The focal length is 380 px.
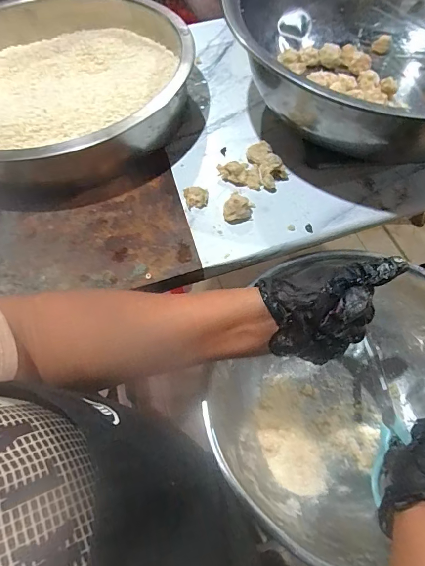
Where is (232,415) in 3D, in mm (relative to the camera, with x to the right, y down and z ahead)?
(25, 146, 421)

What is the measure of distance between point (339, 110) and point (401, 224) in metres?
1.302

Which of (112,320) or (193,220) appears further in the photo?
(193,220)

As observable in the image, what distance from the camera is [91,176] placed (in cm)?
49.8

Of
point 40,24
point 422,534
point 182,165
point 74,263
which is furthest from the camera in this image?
point 40,24

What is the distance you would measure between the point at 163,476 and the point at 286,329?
146 millimetres

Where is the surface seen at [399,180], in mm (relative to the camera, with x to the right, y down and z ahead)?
(240, -132, 458)

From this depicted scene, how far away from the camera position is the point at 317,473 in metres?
0.426

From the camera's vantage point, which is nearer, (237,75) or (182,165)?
(182,165)

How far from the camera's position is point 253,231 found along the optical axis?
1.433 feet

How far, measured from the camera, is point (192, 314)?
0.311m

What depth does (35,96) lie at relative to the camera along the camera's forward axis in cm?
54.3

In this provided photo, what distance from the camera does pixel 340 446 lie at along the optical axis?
0.444 meters

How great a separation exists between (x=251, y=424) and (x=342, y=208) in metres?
0.280

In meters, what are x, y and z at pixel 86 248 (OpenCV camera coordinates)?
(-0.141, -0.040, 0.448)

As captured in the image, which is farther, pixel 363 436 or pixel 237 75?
pixel 237 75

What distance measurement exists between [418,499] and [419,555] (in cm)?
4.1

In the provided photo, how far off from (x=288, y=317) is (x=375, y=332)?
24.7 cm

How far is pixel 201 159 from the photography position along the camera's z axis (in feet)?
1.663

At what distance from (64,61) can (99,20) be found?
8.9cm

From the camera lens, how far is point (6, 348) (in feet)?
0.879

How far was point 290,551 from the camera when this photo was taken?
306 millimetres

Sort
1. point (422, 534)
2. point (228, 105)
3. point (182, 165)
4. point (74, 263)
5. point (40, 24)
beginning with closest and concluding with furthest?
point (422, 534) < point (74, 263) < point (182, 165) < point (228, 105) < point (40, 24)
